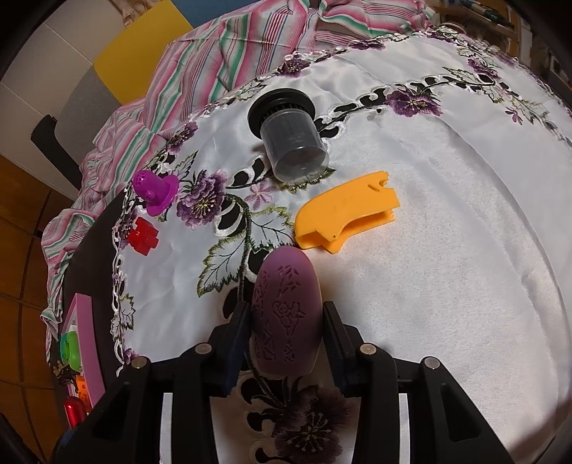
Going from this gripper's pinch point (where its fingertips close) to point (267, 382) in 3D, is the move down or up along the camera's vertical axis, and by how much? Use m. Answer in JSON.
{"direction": "down", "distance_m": 0.046}

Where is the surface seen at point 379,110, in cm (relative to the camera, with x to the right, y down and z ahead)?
(8.8, -13.0, 16.1)

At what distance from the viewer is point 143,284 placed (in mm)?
188

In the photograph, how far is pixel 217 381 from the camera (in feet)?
0.206

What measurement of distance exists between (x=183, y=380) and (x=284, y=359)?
0.054 m

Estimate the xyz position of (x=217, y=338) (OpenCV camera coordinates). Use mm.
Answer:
(-28, 38, 85)

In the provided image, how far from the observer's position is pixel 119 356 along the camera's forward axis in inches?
7.02

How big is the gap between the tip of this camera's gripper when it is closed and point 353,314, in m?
0.040

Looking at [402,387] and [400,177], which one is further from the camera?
[400,177]

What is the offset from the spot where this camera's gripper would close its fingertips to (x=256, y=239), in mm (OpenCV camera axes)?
(-21, -44, 30)

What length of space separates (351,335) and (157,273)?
181 millimetres

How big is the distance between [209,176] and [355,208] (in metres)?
0.156

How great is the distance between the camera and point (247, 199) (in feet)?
0.578

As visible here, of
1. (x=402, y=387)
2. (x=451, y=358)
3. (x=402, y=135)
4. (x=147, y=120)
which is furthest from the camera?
(x=147, y=120)

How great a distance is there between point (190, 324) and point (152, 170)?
0.237m

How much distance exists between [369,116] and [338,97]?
0.158ft

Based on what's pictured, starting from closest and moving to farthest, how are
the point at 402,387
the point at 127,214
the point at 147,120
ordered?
1. the point at 402,387
2. the point at 127,214
3. the point at 147,120

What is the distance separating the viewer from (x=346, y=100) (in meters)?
0.180

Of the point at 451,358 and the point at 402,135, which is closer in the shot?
the point at 451,358

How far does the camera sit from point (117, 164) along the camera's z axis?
0.411m

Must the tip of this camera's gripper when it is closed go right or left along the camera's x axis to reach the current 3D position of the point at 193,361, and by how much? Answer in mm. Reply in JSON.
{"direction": "left", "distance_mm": 34}

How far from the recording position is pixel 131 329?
17.4cm

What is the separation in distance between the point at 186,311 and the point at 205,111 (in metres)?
0.282

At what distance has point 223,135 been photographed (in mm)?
223

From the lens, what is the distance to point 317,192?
15.5 centimetres

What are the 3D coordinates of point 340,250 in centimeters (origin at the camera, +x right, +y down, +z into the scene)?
(3.4, 0.1, 13.4)

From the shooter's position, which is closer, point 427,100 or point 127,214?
point 427,100
